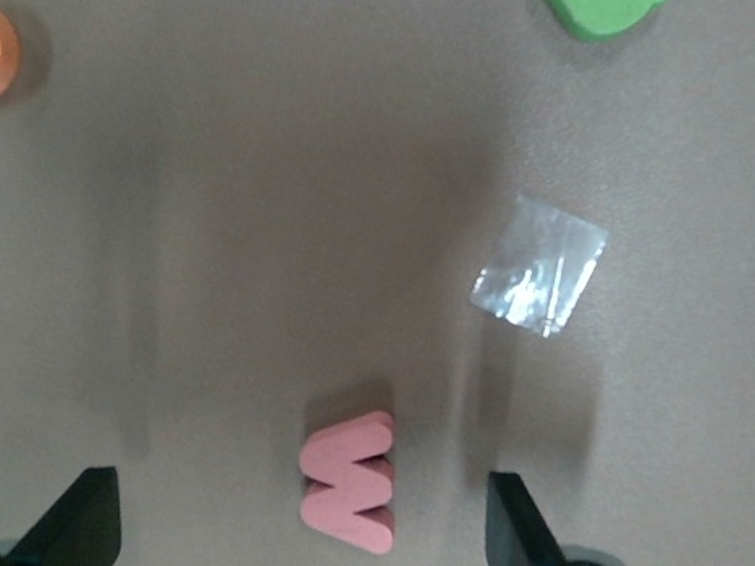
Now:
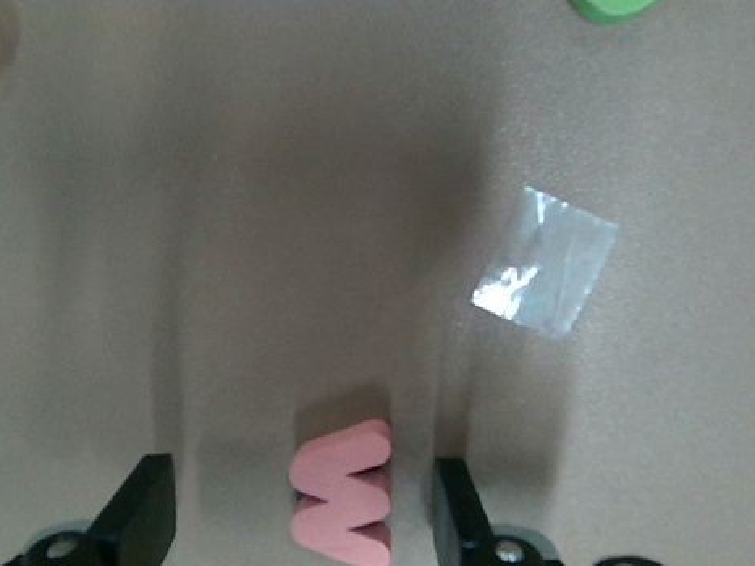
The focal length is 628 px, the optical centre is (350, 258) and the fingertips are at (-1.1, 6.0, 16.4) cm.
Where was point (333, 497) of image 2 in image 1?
[340, 483]
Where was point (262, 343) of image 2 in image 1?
[274, 339]
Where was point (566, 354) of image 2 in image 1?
[558, 351]
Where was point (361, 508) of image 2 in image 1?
[365, 493]
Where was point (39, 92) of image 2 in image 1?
[70, 108]
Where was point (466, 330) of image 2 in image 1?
[465, 327]
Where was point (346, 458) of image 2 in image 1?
[352, 447]
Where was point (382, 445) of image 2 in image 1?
[385, 435]
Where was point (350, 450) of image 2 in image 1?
[355, 439]
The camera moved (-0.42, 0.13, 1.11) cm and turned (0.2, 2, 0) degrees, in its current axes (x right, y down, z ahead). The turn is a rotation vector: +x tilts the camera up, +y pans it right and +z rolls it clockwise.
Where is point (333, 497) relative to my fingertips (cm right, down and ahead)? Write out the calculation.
Same point in image 1: (340, 483)
Lens distortion: small
Corrected for the turn = (340, 483) rotated by (-0.2, -2, 0) degrees = (318, 486)
Parallax in x = 318 - 333 = -15 px
Pixels from centre = 318 - 350 = -32 px
Depth = (focal length * move right - pixels from centre * move ahead) / parallax = (628 * (-0.42) - (-32) * 1.11) / (-15) = (-263.76 - (-35.52)) / (-15) = -228.24 / (-15) = 15.2 cm
Right of the camera = (x - centre x) * depth / focal length = (333 - 350) * 15.2 / 628 = -0.4 cm
Down from the camera = (y - centre y) * depth / focal length = (497 - 258) * 15.2 / 628 = 5.8 cm
Offset = (right, down, depth) - fingertips = (-0.4, 5.8, 15.2) - (-1.1, 6.0, 16.4) = (0.7, -0.2, -1.2) cm
Between the fingers? yes
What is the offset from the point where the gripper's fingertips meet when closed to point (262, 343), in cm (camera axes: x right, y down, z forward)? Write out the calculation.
Same point in image 1: (274, 339)
Lens distortion: small
Corrected for the turn = (274, 339) rotated by (-0.2, -2, 0) degrees = (252, 342)
Parallax in x = 252 - 262 = -10 px
Pixels from centre = 252 - 350 = -98 px
Depth = (focal length * move right - pixels from centre * move ahead) / parallax = (628 * (-0.42) - (-98) * 1.11) / (-10) = (-263.76 - (-108.78)) / (-10) = -154.98 / (-10) = 15.5 cm
Right of the camera = (x - centre x) * depth / focal length = (262 - 350) * 15.5 / 628 = -2.2 cm
Down from the camera = (y - centre y) * depth / focal length = (343 - 258) * 15.5 / 628 = 2.1 cm
Offset = (right, down, depth) - fingertips = (-2.2, 2.1, 15.5) - (-1.1, 6.0, 16.4) = (-1.1, -3.9, -0.9) cm
Between the fingers? no
